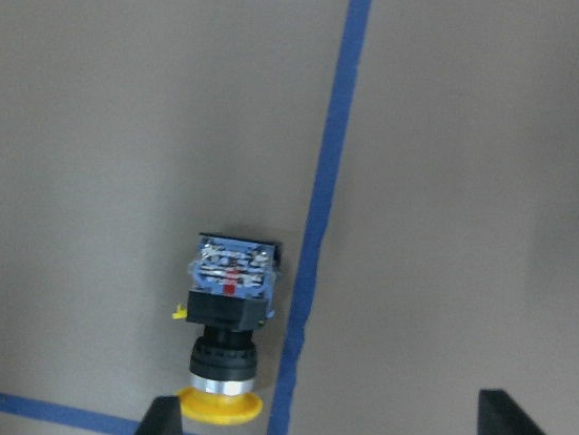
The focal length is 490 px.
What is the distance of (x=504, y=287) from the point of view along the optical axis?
220 millimetres

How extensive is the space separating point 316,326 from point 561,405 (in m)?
0.116

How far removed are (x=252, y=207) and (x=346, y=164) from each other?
0.048 meters

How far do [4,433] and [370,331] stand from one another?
19.4 centimetres

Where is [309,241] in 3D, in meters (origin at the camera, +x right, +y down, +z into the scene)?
(0.009, 0.011, 0.230)

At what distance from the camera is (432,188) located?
0.223m

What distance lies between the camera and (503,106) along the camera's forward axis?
0.720ft

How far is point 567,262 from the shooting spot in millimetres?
217

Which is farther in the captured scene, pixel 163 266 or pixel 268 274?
pixel 163 266

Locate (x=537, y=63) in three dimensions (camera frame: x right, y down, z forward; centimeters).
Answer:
(11.0, -6.8, 21.8)

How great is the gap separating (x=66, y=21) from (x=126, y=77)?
0.136 ft

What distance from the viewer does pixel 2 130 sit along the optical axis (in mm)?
245

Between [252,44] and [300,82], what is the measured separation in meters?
0.029

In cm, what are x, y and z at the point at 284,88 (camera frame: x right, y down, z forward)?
(-0.2, -6.0, 23.0)

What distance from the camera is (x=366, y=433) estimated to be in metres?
0.228

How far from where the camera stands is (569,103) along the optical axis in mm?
216

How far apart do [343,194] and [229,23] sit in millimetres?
97

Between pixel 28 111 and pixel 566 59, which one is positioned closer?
pixel 566 59

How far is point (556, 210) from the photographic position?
218 millimetres

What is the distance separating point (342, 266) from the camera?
22.8 cm
